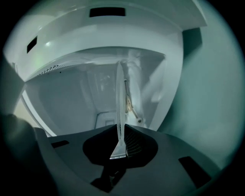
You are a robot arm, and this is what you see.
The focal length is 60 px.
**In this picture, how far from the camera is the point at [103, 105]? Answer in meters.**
Approximately 0.35 meters.

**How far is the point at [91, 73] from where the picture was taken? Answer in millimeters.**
Approximately 228 millimeters.

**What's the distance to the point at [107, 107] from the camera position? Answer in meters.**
Approximately 0.36 meters.

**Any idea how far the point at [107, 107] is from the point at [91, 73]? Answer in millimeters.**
Approximately 223 millimeters.

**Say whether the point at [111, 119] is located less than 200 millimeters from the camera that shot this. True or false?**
False.

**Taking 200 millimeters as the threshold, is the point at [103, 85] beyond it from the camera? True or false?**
True.

